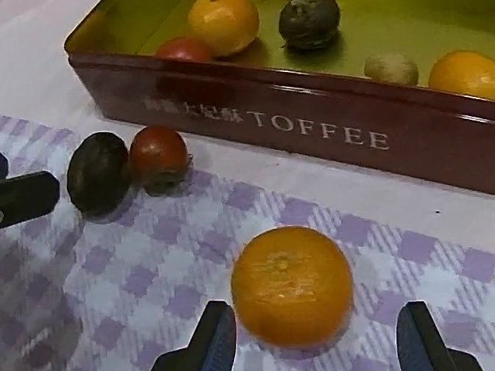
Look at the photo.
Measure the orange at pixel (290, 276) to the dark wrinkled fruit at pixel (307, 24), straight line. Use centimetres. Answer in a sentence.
A straight line from the orange at pixel (290, 276) to the dark wrinkled fruit at pixel (307, 24) would be 14.5 centimetres long.
